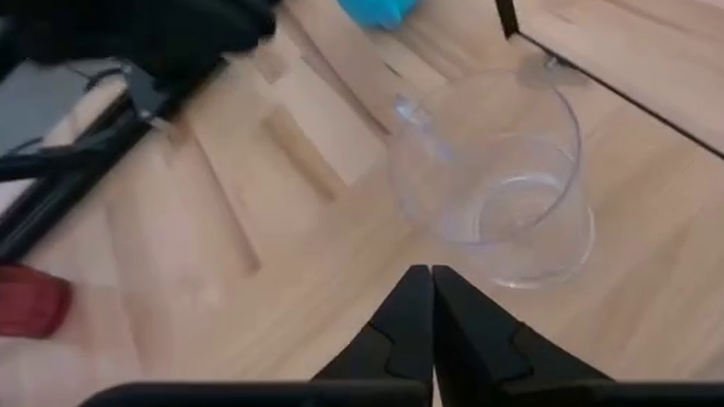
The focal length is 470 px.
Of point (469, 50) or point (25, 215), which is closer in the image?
point (469, 50)

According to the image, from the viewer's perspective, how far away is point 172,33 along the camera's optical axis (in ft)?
0.559

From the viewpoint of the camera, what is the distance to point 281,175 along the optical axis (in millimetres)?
413

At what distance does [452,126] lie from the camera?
0.291 meters

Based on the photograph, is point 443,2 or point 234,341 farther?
point 443,2

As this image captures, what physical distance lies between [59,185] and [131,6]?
488mm

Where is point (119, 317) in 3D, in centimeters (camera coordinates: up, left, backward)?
(-10.6, 22.3, -44.5)

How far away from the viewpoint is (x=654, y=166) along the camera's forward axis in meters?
0.219

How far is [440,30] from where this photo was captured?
0.390 m

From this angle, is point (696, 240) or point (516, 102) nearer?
point (696, 240)

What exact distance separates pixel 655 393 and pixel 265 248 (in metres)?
0.366

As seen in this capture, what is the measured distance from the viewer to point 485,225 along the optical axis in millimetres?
252

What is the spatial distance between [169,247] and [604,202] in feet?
1.241

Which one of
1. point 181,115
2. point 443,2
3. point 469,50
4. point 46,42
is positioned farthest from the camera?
point 181,115

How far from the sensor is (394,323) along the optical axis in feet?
0.246

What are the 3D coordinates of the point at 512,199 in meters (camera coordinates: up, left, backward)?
(0.002, -0.083, -0.250)

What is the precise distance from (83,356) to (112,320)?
0.042 m

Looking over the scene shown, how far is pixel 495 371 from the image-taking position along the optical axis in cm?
6.2

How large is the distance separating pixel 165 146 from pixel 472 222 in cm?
39.1

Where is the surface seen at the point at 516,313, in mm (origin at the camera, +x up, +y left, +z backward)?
(-54, -77, -224)

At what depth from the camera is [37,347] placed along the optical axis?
49.0 centimetres

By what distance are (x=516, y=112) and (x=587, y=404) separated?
25.3 centimetres

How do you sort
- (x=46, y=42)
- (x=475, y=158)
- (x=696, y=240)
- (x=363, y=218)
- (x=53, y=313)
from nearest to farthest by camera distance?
1. (x=46, y=42)
2. (x=696, y=240)
3. (x=475, y=158)
4. (x=363, y=218)
5. (x=53, y=313)
